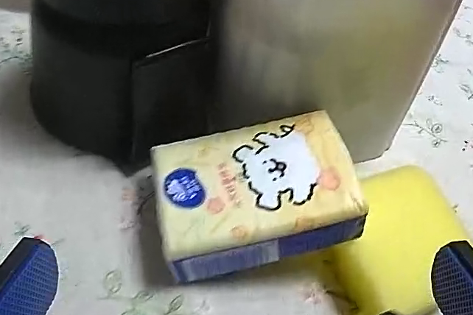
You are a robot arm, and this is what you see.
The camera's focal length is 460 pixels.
[request] If a robot sorting these two by position mixed up its rule and ordered them left-to-right instead of right-to-left, which comes first, the yellow tissue pack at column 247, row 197 or the yellow sponge?
[reply] the yellow tissue pack
[request] Would it be a mistake to describe the yellow sponge as being to the left of the yellow tissue pack in this photo?
[reply] yes
[request] In a NumPy image array indexed as img[row, col] with row 0 at the top, is the row index of the yellow sponge smaller than that of the yellow tissue pack?
[reply] no
[request] With y pointing up, when moving the mouse from the yellow sponge to the yellow tissue pack, is the vertical offset negative or positive?
[reply] positive
